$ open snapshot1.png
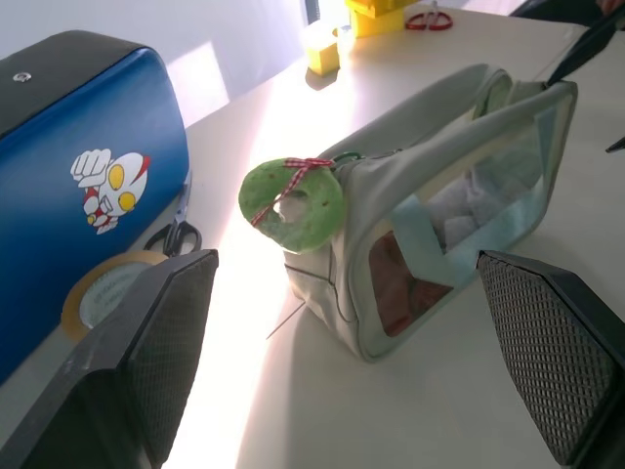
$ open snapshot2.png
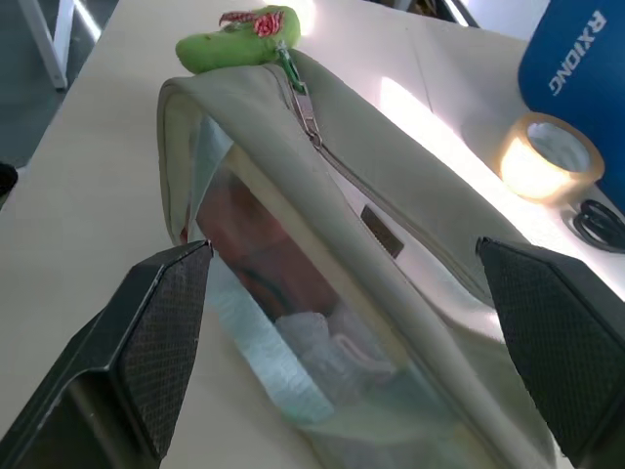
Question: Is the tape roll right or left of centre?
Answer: right

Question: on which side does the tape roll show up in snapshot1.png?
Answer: left

